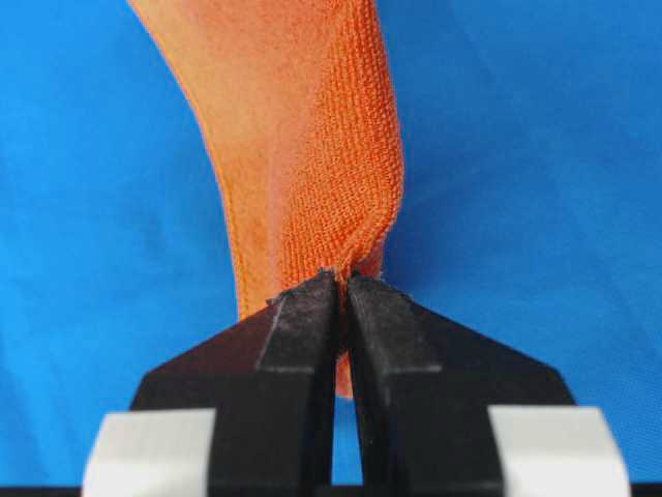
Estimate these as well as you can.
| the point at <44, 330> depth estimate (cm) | 33 |
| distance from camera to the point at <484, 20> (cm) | 35 |
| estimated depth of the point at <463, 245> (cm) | 31 |
